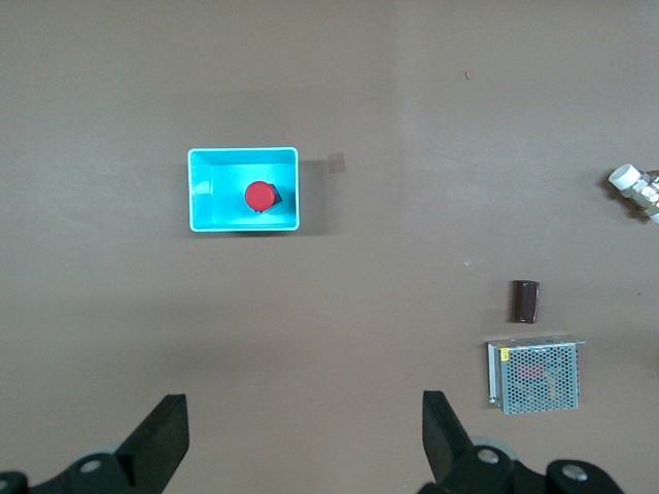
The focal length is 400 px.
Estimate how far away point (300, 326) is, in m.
0.605
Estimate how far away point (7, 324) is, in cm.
60.4
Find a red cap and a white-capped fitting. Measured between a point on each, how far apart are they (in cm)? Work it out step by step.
Red cap: pixel (259, 195), depth ≈ 51.4 cm
White-capped fitting: pixel (625, 175), depth ≈ 56.4 cm
Offset in the image plane ≈ 51.3 cm
Depth offset = 56.4 - 51.4 = 5.0 cm
Straight-line distance = √(offset in the image plane² + depth offset²) = √(51.3² + 5.0²) = 51.5 cm
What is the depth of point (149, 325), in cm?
60.5
